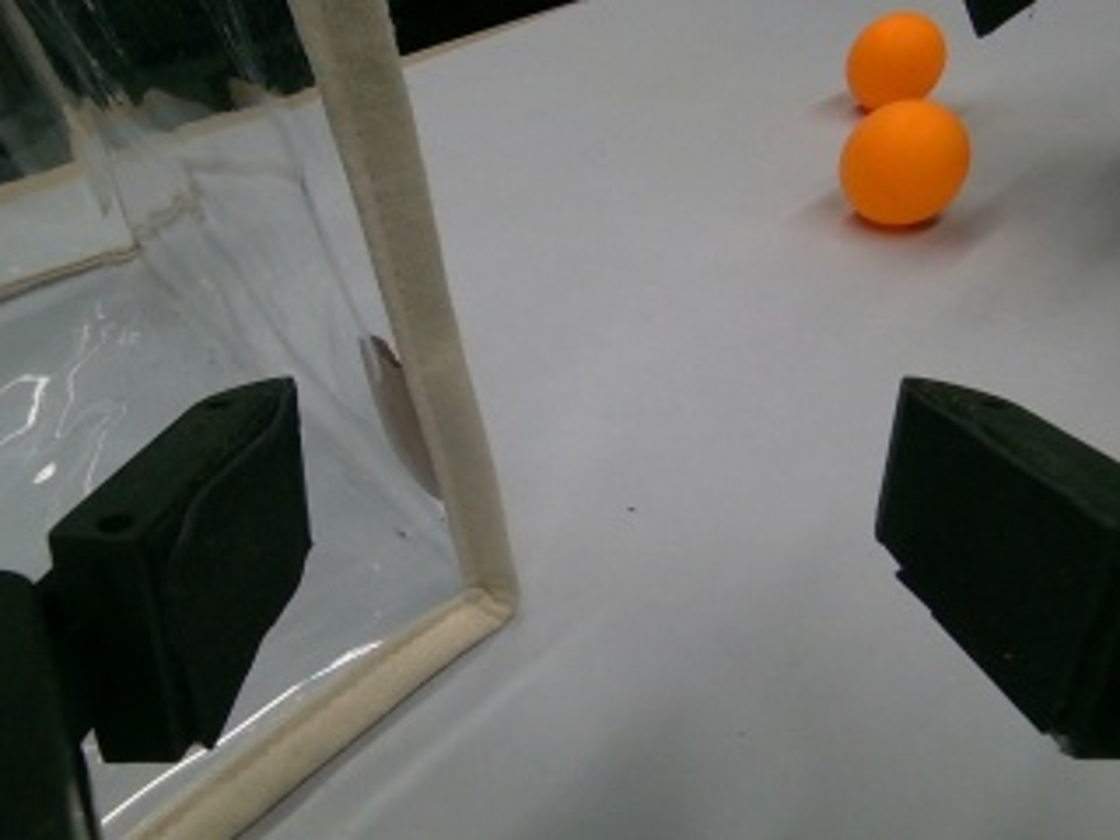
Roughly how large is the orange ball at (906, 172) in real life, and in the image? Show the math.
Physical size ≈ 3.8 cm
Edges: (906, 103), (906, 222)
Size in the image = 222 - 103 = 119 px
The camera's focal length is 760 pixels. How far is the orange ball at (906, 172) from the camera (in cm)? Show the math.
Distance = focal length × physical size / size in the image = 760 × 3.8 / 119 = 24.3 cm
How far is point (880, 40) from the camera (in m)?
0.32
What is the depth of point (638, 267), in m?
0.26
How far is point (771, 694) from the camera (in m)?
0.14
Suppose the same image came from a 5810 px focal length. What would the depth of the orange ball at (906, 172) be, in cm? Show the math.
Distance = focal length × physical size / size in the image = 5810 × 3.8 / 119 = 185.5 cm
